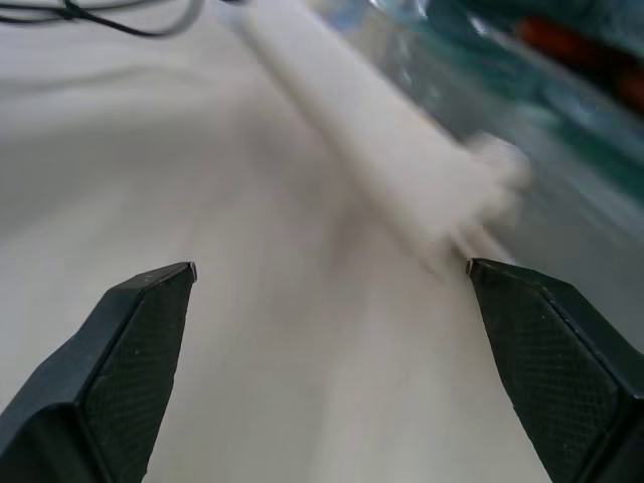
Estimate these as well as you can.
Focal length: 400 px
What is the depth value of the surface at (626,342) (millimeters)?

62

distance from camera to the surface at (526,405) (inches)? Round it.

3

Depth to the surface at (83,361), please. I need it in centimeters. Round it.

6

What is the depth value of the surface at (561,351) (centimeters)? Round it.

7

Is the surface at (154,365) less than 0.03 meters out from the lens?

No

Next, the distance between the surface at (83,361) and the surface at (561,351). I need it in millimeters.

77

